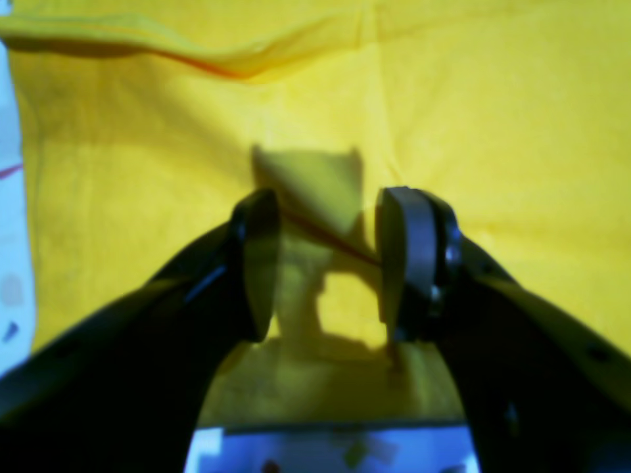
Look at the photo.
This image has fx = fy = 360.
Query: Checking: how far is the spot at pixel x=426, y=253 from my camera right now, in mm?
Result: 83
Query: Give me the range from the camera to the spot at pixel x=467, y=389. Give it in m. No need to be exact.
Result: 0.08
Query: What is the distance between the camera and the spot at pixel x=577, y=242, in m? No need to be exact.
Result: 0.13
